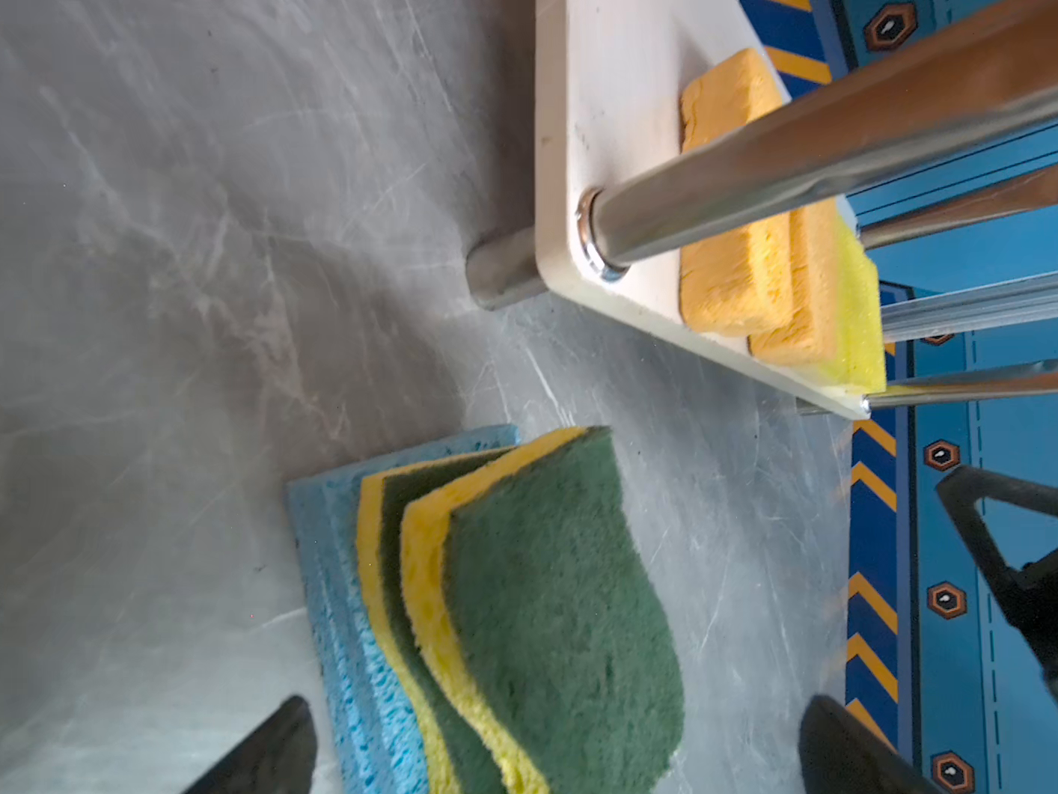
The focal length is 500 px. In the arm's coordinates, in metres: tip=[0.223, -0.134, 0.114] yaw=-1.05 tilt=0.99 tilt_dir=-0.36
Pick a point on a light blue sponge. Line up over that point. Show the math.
Light blue sponge: pixel (376, 727)
Going straight down, the gripper lands at: (437, 685)
Error right in the picture ≈ 0.011 m, ignoring height (the point only appears left of the landing spot because of the viewpoint)
Error up in the picture ≈ -0.023 m
Picture right, in the arm's axes = (cos(yaw), sin(yaw)) = (cos(-1.05), sin(-1.05)) = (0.498, -0.867)
Picture up, in the arm's axes = (-sin(yaw), cos(yaw)) = (0.867, 0.498)
Move = error right × picture right + error up × picture up = 0.011 × (0.498, -0.867) + (-0.023) × (0.867, 0.498) = (-0.014, -0.021) m
New position = tip + move = (0.223, -0.134) + (-0.014, -0.021) = (0.209, -0.155) m
Distance to move = √((-0.014)² + (-0.021)²) = 0.025 m
Lined up before the move (within 0.02 m)? 0.025 ≥ 0.02, so no
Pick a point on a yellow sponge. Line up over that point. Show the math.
Yellow sponge: pixel (735, 282)
Going straight down, the gripper lands at: (437, 685)
Error right in the picture ≈ 0.119 m
Error up in the picture ≈ 0.119 m
Picture right, in the arm's axes = (cos(yaw), sin(yaw)) = (cos(-1.05), sin(-1.05)) = (0.498, -0.867)
Picture up, in the arm's axes = (-sin(yaw), cos(yaw)) = (0.867, 0.498)
Move = error right × picture right + error up × picture up = 0.119 × (0.498, -0.867) + 0.119 × (0.867, 0.498) = (0.162, -0.044) m
New position = tip + move = (0.223, -0.134) + (0.162, -0.044) = (0.385, -0.178) m
Distance to move = √(0.162² + (-0.044)²) = 0.168 m
Lined up before the move (within 0.02 m)? 0.168 ≥ 0.02, so no
